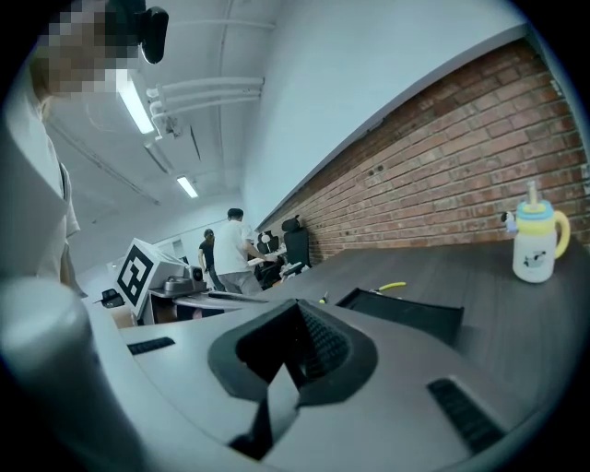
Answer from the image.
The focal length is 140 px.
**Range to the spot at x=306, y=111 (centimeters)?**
Estimated at 83.9 centimeters.

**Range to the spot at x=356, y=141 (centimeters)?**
Estimated at 75.6 centimeters.

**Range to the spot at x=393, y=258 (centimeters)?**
Estimated at 54.8 centimeters.

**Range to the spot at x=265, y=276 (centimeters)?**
Estimated at 182.1 centimeters.

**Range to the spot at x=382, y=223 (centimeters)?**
Estimated at 80.9 centimeters.

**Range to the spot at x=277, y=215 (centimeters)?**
Estimated at 243.0 centimeters.

